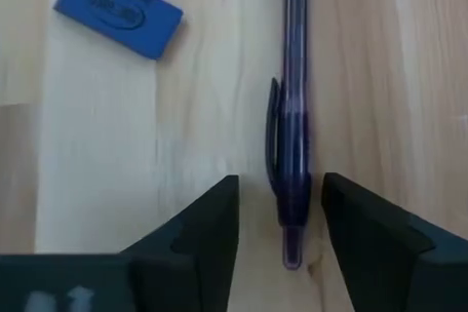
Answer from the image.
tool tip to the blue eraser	8.4 cm.
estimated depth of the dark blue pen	10.9 cm.
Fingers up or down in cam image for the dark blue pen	Up.
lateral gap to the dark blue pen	0.4 cm right.
